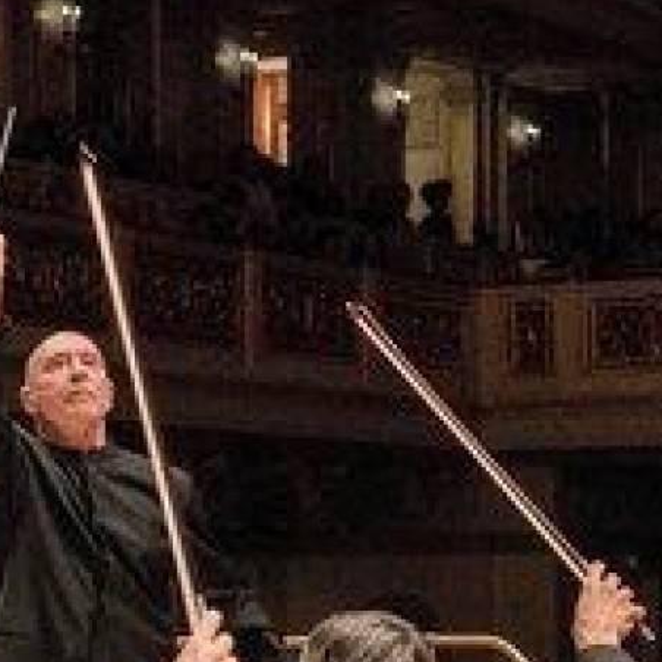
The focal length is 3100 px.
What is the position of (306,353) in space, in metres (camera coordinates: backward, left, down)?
(-19.34, 0.15, 0.14)

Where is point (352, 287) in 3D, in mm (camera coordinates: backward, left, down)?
(-19985, -136, -277)

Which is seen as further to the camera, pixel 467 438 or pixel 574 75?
pixel 574 75

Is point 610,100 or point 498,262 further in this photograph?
point 610,100

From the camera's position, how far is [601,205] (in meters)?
27.5

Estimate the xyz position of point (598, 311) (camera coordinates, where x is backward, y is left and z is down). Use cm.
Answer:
(-2145, -184, -13)

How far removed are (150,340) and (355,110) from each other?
7.00 meters

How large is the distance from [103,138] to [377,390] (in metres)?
2.40

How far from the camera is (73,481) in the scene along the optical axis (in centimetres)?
724

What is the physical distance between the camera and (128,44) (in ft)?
73.4

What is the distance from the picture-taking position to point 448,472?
2282cm

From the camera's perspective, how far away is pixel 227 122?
76.3 feet

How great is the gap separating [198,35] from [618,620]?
1712 centimetres

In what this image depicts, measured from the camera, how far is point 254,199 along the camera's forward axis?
2041 cm

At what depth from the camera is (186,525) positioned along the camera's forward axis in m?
6.96

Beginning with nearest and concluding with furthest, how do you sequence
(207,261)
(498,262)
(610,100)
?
(207,261) → (498,262) → (610,100)

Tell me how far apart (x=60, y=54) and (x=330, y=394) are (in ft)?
11.3

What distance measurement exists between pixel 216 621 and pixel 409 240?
18597 millimetres

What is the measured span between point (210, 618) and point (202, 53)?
19129 mm

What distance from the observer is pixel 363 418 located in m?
20.1

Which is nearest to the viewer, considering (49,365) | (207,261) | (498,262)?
(49,365)

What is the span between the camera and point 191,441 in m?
19.5

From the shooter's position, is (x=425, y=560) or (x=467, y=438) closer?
(x=467, y=438)
